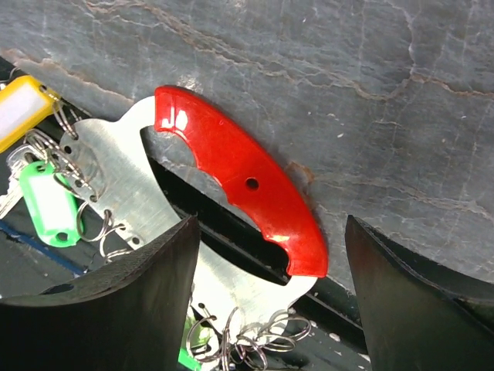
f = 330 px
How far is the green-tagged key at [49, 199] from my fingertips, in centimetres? approximately 11.8 cm
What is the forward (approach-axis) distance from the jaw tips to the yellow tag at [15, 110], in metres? approximately 0.050 m
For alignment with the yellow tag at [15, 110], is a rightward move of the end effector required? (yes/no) no
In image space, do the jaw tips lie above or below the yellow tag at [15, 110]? below
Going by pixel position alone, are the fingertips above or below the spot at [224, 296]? above
